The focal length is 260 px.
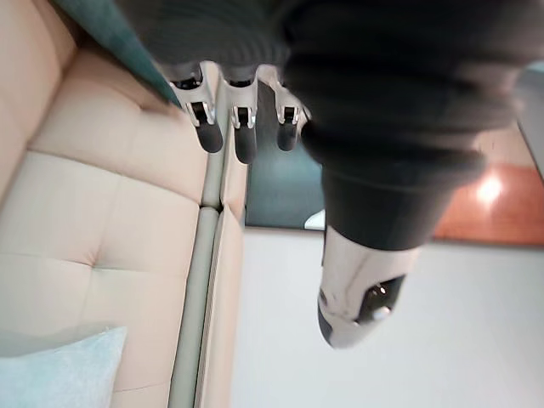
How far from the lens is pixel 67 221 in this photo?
0.513 metres

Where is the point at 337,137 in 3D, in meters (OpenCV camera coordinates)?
(0.014, -0.017, 0.062)

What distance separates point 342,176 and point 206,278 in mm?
660

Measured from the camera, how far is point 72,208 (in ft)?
1.728

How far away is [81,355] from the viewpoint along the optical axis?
435 mm

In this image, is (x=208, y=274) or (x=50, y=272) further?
(x=208, y=274)

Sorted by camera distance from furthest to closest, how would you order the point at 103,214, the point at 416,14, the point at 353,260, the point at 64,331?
the point at 103,214 → the point at 64,331 → the point at 353,260 → the point at 416,14

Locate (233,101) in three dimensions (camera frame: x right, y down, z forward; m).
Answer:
(-0.027, -0.063, 0.150)

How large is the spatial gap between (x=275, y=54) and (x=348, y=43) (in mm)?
20

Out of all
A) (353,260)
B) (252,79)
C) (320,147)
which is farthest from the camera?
(252,79)

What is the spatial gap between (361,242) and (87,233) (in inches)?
24.36

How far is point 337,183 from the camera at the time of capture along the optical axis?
0.068 meters

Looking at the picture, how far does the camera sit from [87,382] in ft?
1.401

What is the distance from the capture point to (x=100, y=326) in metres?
0.478

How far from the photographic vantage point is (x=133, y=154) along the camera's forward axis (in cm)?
64.6

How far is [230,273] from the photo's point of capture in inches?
26.78

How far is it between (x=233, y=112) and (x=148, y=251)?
1.768 feet

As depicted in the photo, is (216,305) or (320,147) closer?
(320,147)

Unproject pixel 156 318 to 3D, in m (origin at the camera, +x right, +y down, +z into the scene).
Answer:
(-0.269, 0.238, 0.567)

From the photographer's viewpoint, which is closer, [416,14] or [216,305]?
[416,14]

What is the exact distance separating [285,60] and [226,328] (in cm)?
67.1

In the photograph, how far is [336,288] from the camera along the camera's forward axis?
4.54 inches

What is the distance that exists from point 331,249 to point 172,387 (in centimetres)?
64.3
